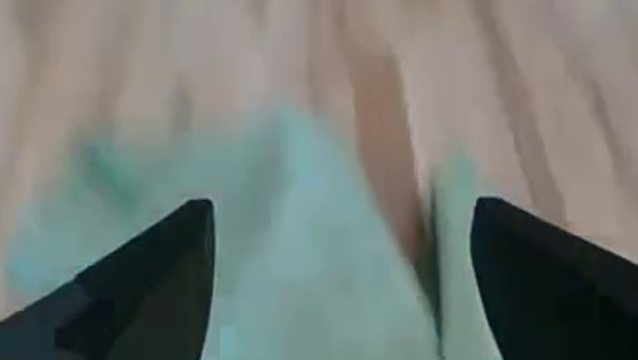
Question: Depth comparison between the point at (386, 355) and the point at (198, 110): which is farther? Return JSON.
Answer: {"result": "point at (198, 110)"}

Question: From where this photo was taken, how far away is the point at (313, 274)? Answer in cm. Return JSON.
Answer: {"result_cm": 24.4}

Question: distance from camera to the point at (435, 151)? Answer in cm. Return JSON.
Answer: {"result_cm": 37.9}

Question: I need to know which of the point at (232, 259) and the point at (552, 232) is farther from the camera. Return JSON.
Answer: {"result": "point at (232, 259)"}

Question: How far is the point at (542, 208) from where the picture was taken? Answer in cm. Return JSON.
Answer: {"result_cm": 36.6}

Question: The point at (435, 151) to the point at (313, 274), how far? Answer in cm. Return JSON.
Answer: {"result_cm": 16.3}

Question: In the actual world, the point at (542, 208) is how far from the point at (552, 232)? Answer in cm. Return JSON.
Answer: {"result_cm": 29.2}

